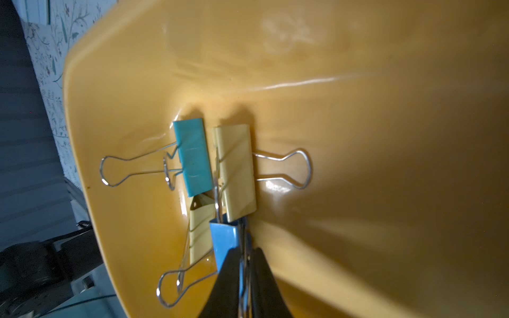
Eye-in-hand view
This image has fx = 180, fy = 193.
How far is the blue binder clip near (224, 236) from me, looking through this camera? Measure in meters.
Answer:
0.105 m
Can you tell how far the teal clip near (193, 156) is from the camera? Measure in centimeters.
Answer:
12.1 cm
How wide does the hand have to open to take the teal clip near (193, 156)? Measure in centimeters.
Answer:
1.9 cm
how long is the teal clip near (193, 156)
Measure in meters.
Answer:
0.048 m
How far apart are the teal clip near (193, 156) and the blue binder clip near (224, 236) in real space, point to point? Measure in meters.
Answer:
0.052 m
